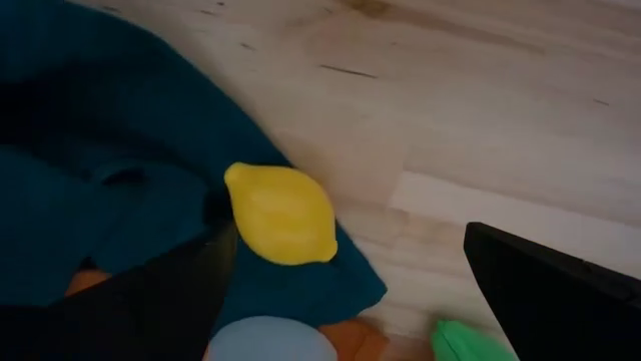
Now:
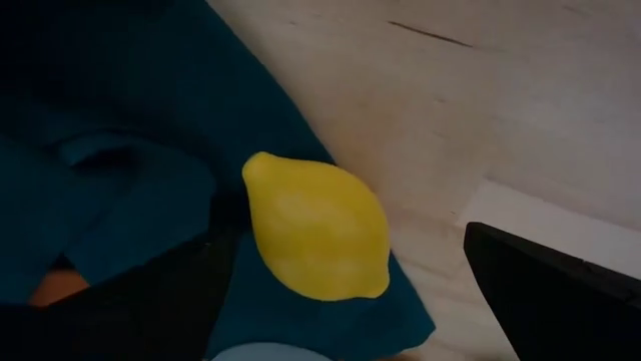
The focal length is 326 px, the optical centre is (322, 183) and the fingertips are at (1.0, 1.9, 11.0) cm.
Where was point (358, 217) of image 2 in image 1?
[306, 202]
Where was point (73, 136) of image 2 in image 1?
[99, 163]
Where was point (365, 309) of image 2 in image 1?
[328, 276]
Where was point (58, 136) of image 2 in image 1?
[88, 163]
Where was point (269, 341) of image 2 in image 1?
[258, 315]
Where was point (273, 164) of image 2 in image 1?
[246, 170]
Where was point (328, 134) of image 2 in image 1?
[283, 145]
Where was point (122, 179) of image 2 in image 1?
[135, 193]
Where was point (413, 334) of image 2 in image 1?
[368, 295]
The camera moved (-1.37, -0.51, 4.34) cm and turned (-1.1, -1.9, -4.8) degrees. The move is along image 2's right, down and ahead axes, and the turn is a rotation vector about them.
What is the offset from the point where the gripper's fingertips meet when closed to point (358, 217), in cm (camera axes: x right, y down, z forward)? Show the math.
Match in image 1: (306, 202)
Lens distortion: small
Without the rotation = (306, 202) rotated by (1.1, 1.9, 4.8) degrees = (316, 195)
Parallax in x = 316 − 358 = -42 px
Pixels from centre = 316 − 322 = -6 px
Depth = (focal length × move right − pixels from centre × move ahead) / parallax = (326 × (-1.37) − (-6) × 4.34) / (-42) = (-446.62 − (-26.04)) / (-42) = -420.58 / (-42) = 10.0 cm
Right of the camera = (x − centre x) × depth / focal length = (358 − 322) × 10.0 / 326 = 1.1 cm
Down from the camera = (y − centre y) × depth / focal length = (217 − 183) × 10.0 / 326 = 1.0 cm
From the fingertips = (right, down, depth) − fingertips = (1.1, 1.0, 10.0) − (1.0, 1.9, 11.0) = (0.1, -0.9, -1.0) cm
Between the fingers? maybe
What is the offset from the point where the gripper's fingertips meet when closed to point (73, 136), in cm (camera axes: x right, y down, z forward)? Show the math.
Match in image 1: (99, 163)
Lens distortion: small
Without the rotation = (99, 163) rotated by (1.1, 1.9, 4.8) degrees = (117, 139)
Parallax in x = 117 − 73 = 44 px
Pixels from centre = 117 − 322 = -205 px
Depth = (focal length × move right − pixels from centre × move ahead) / parallax = (326 × (-1.37) − (-205) × 4.34) / 44 = (-446.62 − (-889.7)) / 44 = 443.08 / 44 = 10.1 cm
Right of the camera = (x − centre x) × depth / focal length = (73 − 322) × 10.1 / 326 = -7.7 cm
Down from the camera = (y − centre y) × depth / focal length = (136 − 183) × 10.1 / 326 = -1.5 cm
From the fingertips = (right, down, depth) − fingertips = (-7.7, -1.5, 10.1) − (1.0, 1.9, 11.0) = (-8.7, -3.4, -0.9) cm
Between the fingers? no
